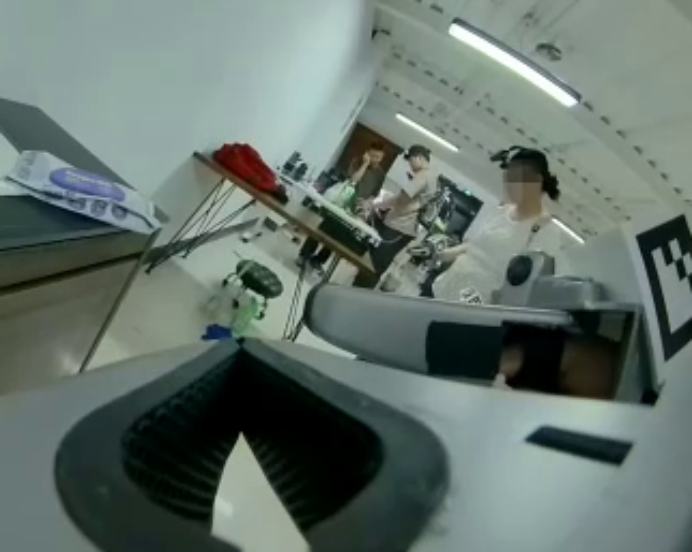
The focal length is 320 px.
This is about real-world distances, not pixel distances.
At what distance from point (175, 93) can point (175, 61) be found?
0.14 m

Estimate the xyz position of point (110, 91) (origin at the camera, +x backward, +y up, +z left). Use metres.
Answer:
(-0.641, 0.505, 0.641)

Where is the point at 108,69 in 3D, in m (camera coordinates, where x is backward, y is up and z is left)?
(-0.580, 0.536, 0.608)

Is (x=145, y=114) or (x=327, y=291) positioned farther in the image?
(x=145, y=114)

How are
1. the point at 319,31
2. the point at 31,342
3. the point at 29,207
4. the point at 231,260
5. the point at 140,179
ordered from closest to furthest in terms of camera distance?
the point at 29,207 < the point at 31,342 < the point at 140,179 < the point at 319,31 < the point at 231,260

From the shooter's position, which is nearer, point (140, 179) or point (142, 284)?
point (140, 179)

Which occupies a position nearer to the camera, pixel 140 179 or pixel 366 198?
pixel 140 179

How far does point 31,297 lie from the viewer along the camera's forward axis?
0.923 ft

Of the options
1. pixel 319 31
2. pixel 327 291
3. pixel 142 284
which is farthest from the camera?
pixel 319 31

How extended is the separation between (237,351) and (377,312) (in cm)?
5.2

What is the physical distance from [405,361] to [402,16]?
3.92m

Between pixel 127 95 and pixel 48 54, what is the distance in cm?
33.9

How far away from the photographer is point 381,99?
189.66 inches

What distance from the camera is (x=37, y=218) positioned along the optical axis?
25.4 cm

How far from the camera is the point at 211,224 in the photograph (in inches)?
84.92

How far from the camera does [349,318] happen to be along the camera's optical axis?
0.13 m

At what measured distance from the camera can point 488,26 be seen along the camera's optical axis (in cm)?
268.6

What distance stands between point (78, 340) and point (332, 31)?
104.36 inches

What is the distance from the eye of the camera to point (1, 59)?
0.29m

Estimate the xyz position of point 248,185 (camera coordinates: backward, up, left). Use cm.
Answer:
(-148.4, 43.1, 46.1)

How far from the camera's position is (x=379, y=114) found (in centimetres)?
484.3

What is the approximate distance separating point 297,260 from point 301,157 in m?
1.21

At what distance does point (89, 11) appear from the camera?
0.41 metres
